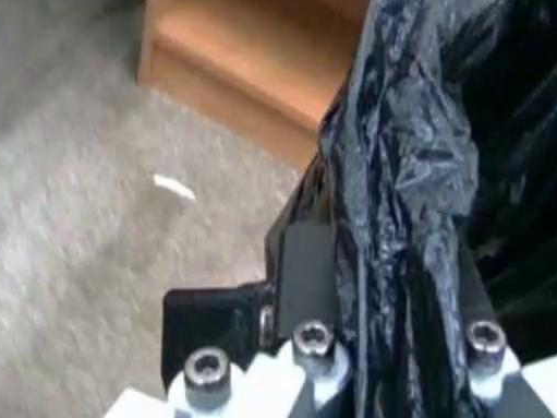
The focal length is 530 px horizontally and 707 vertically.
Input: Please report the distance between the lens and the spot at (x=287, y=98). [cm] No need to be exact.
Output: I'd estimate 70 cm.
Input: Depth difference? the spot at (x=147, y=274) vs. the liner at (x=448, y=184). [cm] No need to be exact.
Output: Around 43 cm, I think.
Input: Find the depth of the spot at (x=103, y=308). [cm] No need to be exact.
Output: Its depth is about 50 cm.
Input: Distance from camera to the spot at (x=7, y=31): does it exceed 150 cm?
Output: no
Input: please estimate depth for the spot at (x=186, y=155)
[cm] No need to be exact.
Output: 67 cm or so.
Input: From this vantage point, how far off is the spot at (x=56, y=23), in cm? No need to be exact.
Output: Roughly 75 cm.
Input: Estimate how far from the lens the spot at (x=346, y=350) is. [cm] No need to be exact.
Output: 10 cm or so.
